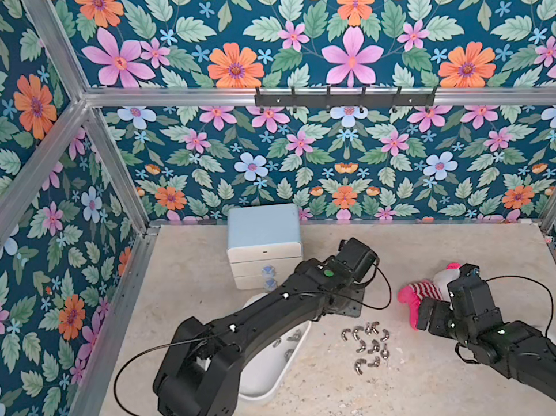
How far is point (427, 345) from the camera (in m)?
0.97
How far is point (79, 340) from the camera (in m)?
0.99
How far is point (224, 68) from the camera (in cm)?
91.6
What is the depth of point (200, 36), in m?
0.86
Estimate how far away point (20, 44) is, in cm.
78.4
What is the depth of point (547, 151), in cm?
108.7
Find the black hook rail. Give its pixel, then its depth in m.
(327, 99), 0.937 m
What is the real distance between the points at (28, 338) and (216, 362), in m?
0.56
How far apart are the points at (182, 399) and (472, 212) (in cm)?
100.6
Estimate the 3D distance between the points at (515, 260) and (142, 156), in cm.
102.8
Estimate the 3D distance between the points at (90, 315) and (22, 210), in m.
0.36
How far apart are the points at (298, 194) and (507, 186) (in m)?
0.58
